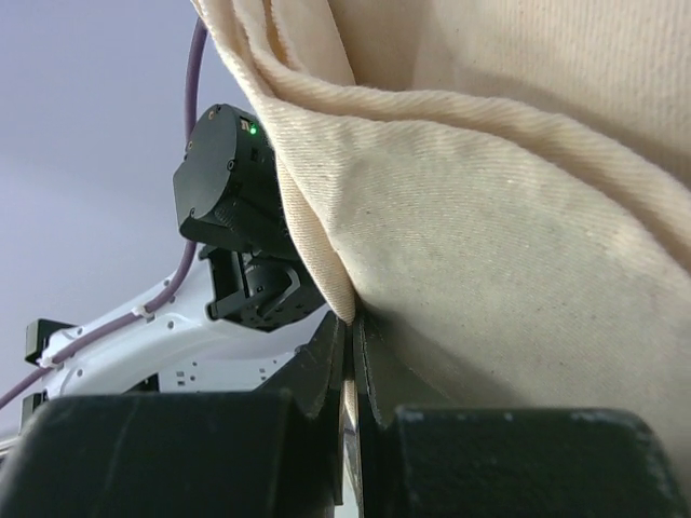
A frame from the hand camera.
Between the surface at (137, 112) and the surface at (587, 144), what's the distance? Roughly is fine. 68 cm
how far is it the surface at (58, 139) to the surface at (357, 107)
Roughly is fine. 68 cm
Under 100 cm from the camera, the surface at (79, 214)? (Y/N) Y
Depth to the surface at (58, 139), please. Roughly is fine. 61 cm
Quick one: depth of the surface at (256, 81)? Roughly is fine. 10 cm
